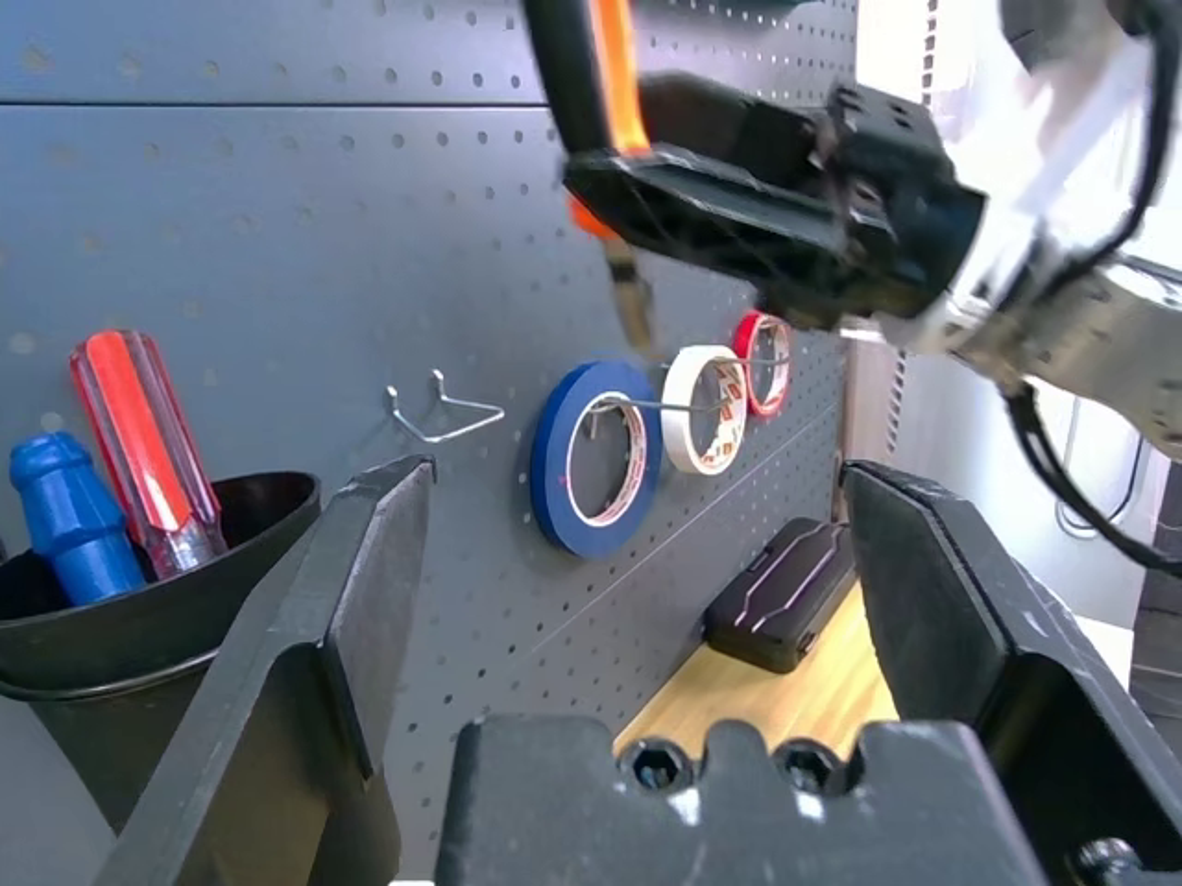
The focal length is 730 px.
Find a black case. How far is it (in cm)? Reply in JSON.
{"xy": [787, 593], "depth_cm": 61.4}
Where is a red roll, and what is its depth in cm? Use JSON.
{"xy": [759, 362], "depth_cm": 59.8}
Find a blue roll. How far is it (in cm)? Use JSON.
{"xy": [597, 460], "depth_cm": 43.8}
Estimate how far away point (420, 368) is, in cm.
32.6
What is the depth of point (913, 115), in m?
0.230
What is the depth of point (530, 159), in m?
0.357
